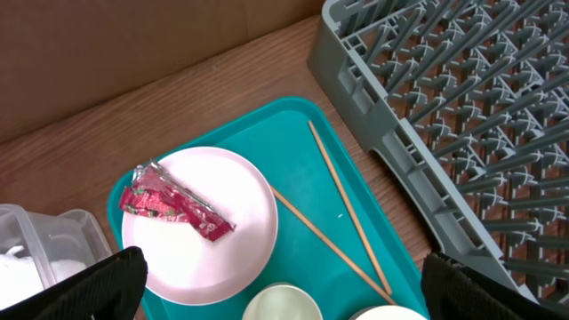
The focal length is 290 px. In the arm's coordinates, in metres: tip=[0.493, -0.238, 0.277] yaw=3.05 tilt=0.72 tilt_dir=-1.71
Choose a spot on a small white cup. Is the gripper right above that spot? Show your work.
Small white cup: at (281, 302)
Going straight down, the gripper lands at: (274, 245)
Error right in the picture ≈ 0.007 m
Error up in the picture ≈ -0.051 m
Picture right, in the arm's axes = (cos(yaw), sin(yaw)) = (cos(3.05), sin(3.05)) = (-0.996, 0.091)
Picture up, in the arm's axes = (-sin(yaw), cos(yaw)) = (-0.091, -0.996)
Move = error right × picture right + error up × picture up = 0.007 × (-0.996, 0.091) + (-0.051) × (-0.091, -0.996) = (-0.002, 0.051) m
Target = tip + move = (0.493, -0.238) + (-0.002, 0.051) = (0.491, -0.187) m
Distance to move = √((-0.002)² + 0.051²) = 0.051 m
Lined up (within 0.02 m)? 0.051 ≥ 0.02, so no
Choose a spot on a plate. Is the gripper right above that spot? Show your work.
Plate: at (202, 270)
Going straight down, the gripper lands at: (274, 245)
Error right in the picture ≈ -0.087 m
Error up in the picture ≈ -0.031 m
Picture right, in the arm's axes = (cos(yaw), sin(yaw)) = (cos(3.05), sin(3.05)) = (-0.996, 0.091)
Picture up, in the arm's axes = (-sin(yaw), cos(yaw)) = (-0.091, -0.996)
Move = error right × picture right + error up × picture up = -0.087 × (-0.996, 0.091) + (-0.031) × (-0.091, -0.996) = (0.089, 0.023) m
Target = tip + move = (0.493, -0.238) + (0.089, 0.023) = (0.582, -0.215) m
Distance to move = √(0.089² + 0.023²) = 0.092 m
Lined up (within 0.02 m)? 0.092 ≥ 0.02, so no
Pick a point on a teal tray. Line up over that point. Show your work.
Teal tray: at (268, 136)
Going straight down, the gripper lands at: (274, 245)
Error right in the picture ≈ -0.011 m
Error up in the picture ≈ 0.141 m
Picture right, in the arm's axes = (cos(yaw), sin(yaw)) = (cos(3.05), sin(3.05)) = (-0.996, 0.091)
Picture up, in the arm's axes = (-sin(yaw), cos(yaw)) = (-0.091, -0.996)
Move = error right × picture right + error up × picture up = -0.011 × (-0.996, 0.091) + 0.141 × (-0.091, -0.996) = (-0.002, -0.141) m
Target = tip + move = (0.493, -0.238) + (-0.002, -0.141) = (0.491, -0.379) m
Distance to move = √((-0.002)² + (-0.141)²) = 0.141 m
Lined up before the move (within 0.02 m)? 0.141 ≥ 0.02, so no
